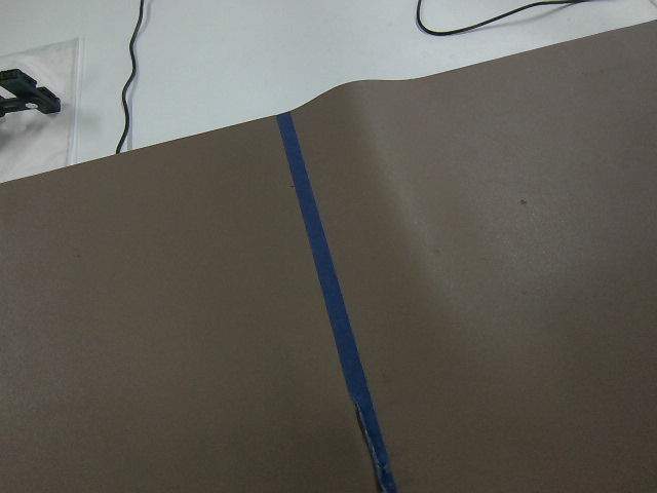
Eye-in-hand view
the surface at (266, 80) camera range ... 50.2 centimeters
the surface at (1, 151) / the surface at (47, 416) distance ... 35.8 centimeters
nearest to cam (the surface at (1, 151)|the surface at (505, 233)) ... the surface at (505, 233)
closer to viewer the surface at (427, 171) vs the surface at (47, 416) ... the surface at (47, 416)
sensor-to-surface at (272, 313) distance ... 26.1 centimeters
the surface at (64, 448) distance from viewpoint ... 23.9 centimeters
